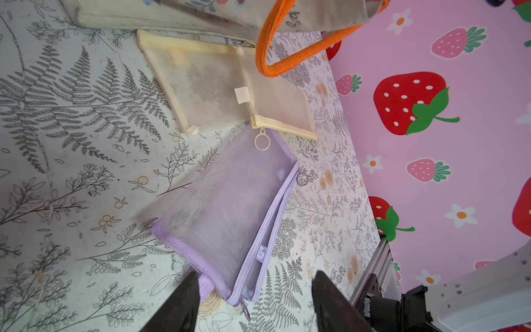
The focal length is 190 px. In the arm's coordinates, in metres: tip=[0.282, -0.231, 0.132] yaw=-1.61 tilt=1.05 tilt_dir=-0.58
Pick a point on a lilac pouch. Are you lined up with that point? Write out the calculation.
Lilac pouch: at (220, 224)
Where the gripper would land if lowered straight down: (174, 265)
Gap right in the image ≈ 0.048 m
Gap up in the image ≈ 0.039 m
Image right, in the arm's axes = (cos(yaw), sin(yaw)) = (cos(-1.61), sin(-1.61)) = (-0.039, -0.999)
Image up, in the arm's axes = (-sin(yaw), cos(yaw)) = (0.999, -0.039)
Move = gap right × image right + gap up × image up = 0.048 × (-0.039, -0.999) + 0.039 × (0.999, -0.039) = (0.037, -0.049) m
New position = tip + move = (0.282, -0.231) + (0.037, -0.049) = (0.319, -0.280) m
Length of the move = √(0.037² + (-0.049)²) = 0.061 m
Lined up (within 0.02 m)? 0.061 ≥ 0.02, so no
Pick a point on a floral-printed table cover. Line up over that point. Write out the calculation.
Floral-printed table cover: at (100, 160)
Where the gripper would land if lowered straight down: (174, 265)
Gap right in the image ≈ -0.076 m
Gap up in the image ≈ 0.080 m
Image right, in the arm's axes = (cos(yaw), sin(yaw)) = (cos(-1.61), sin(-1.61)) = (-0.039, -0.999)
Image up, in the arm's axes = (-sin(yaw), cos(yaw)) = (0.999, -0.039)
Move = gap right × image right + gap up × image up = -0.076 × (-0.039, -0.999) + 0.080 × (0.999, -0.039) = (0.083, 0.073) m
New position = tip + move = (0.282, -0.231) + (0.083, 0.073) = (0.365, -0.158) m
Length of the move = √(0.083² + 0.073²) = 0.111 m
Already lined up (within 0.02 m)? 0.111 ≥ 0.02, so no
